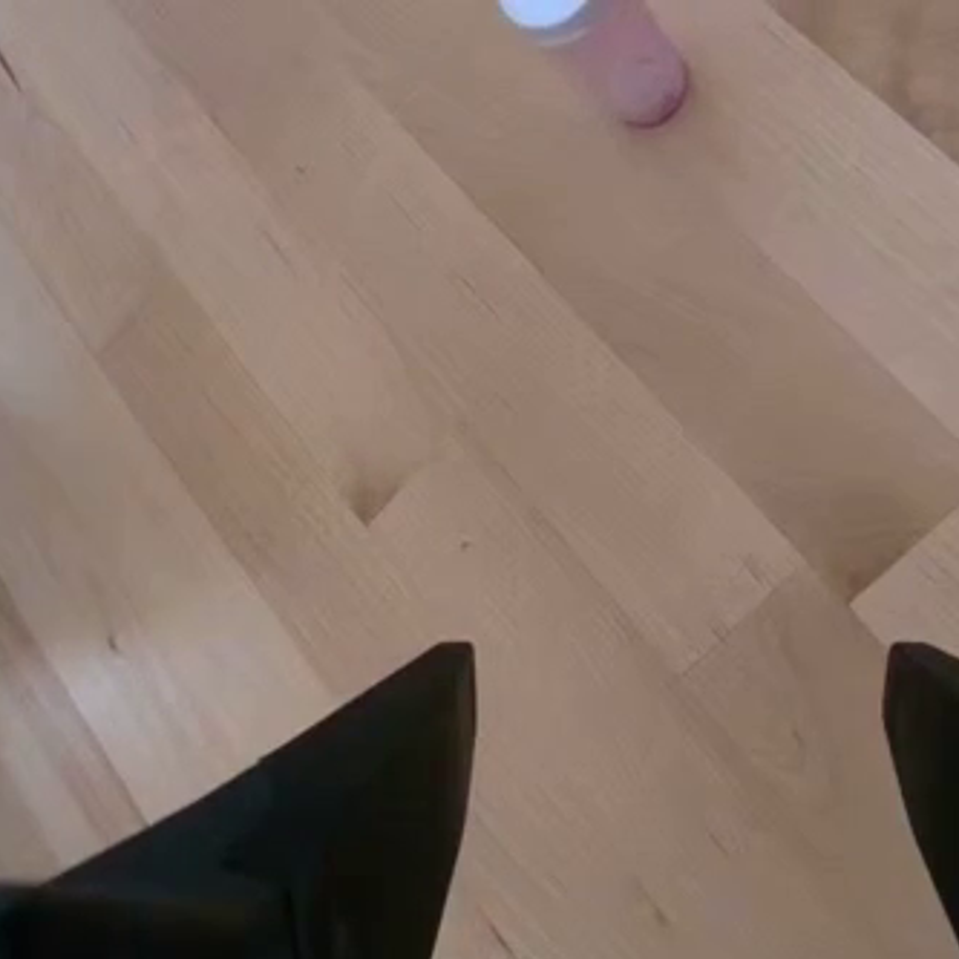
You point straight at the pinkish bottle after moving 1.0 cm left and 7.8 cm up.
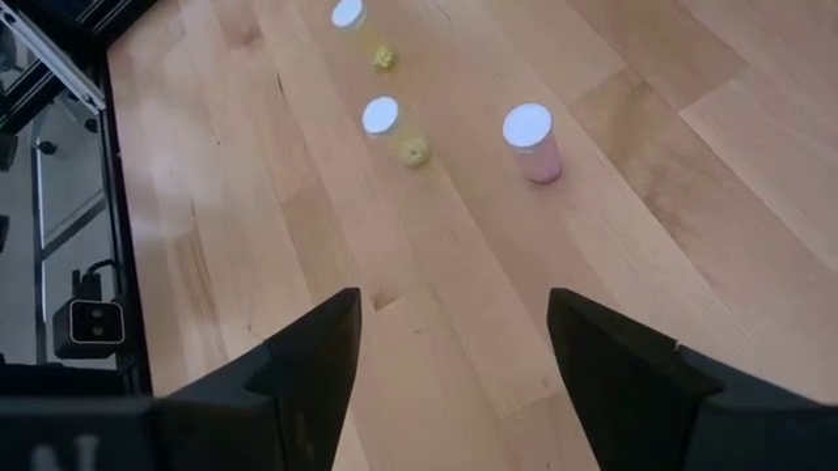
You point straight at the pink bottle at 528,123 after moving 5.1 cm right and 3.1 cm up.
